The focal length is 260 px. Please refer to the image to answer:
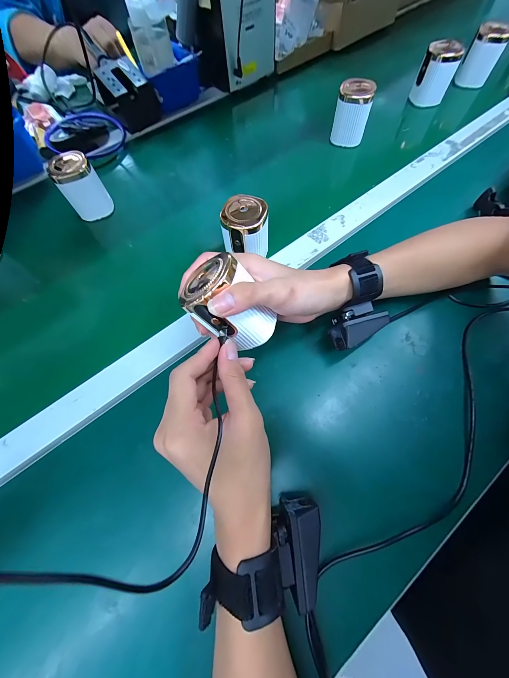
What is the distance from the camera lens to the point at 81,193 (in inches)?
15.09

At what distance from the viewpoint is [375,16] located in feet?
1.898

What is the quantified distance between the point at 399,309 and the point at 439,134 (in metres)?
0.569

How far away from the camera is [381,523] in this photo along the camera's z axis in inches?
9.34

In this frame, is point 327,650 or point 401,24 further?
point 401,24

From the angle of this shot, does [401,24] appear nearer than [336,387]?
No

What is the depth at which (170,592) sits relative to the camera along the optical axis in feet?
1.023

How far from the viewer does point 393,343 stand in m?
0.303

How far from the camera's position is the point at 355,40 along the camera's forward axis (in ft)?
1.946

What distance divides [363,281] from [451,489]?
21.2 cm

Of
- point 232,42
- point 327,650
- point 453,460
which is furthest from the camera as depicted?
point 232,42

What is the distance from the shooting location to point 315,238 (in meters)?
0.366

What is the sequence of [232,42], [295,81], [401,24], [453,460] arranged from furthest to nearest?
[401,24]
[295,81]
[232,42]
[453,460]

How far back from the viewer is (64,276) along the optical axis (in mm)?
578

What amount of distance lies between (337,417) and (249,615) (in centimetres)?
17.8

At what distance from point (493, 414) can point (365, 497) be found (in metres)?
0.164

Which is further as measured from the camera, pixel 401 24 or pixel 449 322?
pixel 401 24

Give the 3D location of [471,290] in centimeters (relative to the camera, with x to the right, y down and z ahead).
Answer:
(27.0, -6.0, 31.8)

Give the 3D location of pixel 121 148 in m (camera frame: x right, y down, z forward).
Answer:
(-0.260, -0.372, 0.501)

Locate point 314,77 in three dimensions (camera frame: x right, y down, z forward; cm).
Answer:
(13.4, -58.4, 57.2)

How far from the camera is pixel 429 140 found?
60.4 cm

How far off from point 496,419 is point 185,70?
71.9 centimetres

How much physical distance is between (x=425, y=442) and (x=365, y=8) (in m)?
0.869
